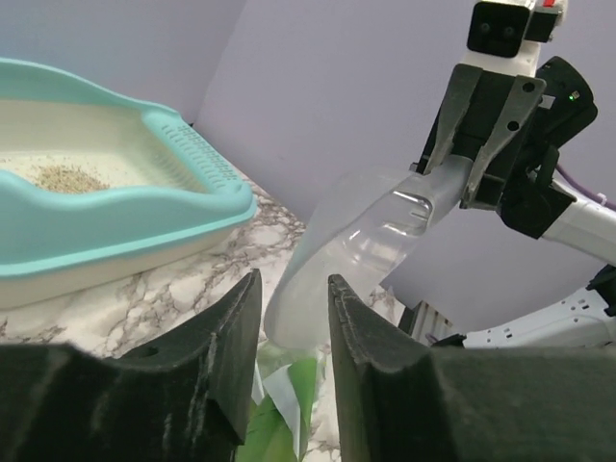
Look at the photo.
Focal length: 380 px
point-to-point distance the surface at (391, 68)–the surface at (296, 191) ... 13.9 inches
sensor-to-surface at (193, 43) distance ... 31.5 inches
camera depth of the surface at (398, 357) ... 2.8 inches
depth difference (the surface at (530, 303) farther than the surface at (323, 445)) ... 11.7 inches
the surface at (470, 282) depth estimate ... 33.3 inches
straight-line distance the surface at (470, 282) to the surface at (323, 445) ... 20.2 inches
